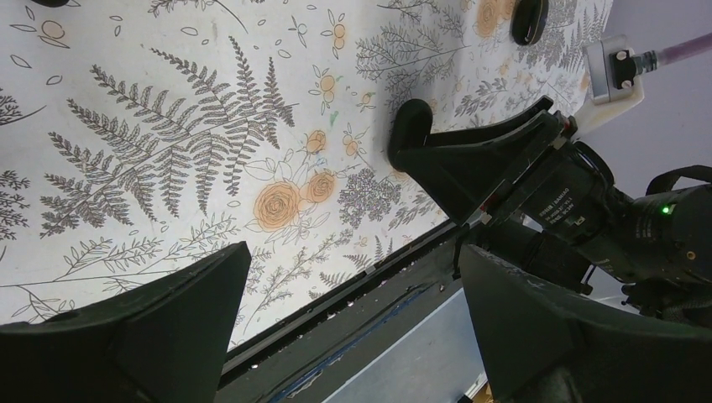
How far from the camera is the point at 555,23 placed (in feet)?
1.541

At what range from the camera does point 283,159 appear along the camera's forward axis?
0.264 m

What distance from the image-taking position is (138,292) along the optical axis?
3.59 inches

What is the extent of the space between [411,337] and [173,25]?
0.469 meters

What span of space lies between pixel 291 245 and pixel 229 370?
0.120m

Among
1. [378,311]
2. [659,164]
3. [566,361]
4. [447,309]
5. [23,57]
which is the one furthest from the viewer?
[659,164]

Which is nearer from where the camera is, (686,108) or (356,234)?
(356,234)

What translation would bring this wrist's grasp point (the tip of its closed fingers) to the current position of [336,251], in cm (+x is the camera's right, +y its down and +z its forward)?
(-1.8, 2.5, 19.2)

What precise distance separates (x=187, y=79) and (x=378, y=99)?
0.155m

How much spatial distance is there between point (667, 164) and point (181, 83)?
2.506 ft

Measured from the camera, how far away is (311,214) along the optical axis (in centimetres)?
30.2

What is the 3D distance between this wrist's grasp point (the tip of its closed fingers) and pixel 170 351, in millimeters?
78

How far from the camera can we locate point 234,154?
237 mm

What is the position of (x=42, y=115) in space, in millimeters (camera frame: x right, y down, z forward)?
(-146, -42, 165)

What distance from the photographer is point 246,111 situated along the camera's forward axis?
0.759 ft

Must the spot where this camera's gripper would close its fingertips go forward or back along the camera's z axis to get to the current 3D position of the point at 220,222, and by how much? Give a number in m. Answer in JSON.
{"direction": "forward", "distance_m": 0.099}

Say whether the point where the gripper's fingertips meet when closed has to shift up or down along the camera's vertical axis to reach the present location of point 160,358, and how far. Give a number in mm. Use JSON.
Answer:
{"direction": "down", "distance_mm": 17}

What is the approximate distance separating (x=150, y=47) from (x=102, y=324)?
0.168 m

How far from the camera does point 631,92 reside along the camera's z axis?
0.230 meters

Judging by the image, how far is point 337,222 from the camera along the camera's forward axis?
32.8cm

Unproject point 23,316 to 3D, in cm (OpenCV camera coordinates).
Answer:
(-17.7, 5.9, 19.0)

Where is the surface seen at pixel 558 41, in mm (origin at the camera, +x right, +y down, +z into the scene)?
(279, -227, 496)

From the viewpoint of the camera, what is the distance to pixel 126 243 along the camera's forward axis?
0.211m

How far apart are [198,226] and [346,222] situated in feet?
0.448

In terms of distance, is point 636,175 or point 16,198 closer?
point 16,198

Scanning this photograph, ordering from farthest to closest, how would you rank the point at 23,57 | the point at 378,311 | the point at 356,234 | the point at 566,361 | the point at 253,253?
1. the point at 378,311
2. the point at 356,234
3. the point at 253,253
4. the point at 23,57
5. the point at 566,361

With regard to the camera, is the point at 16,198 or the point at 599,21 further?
the point at 599,21
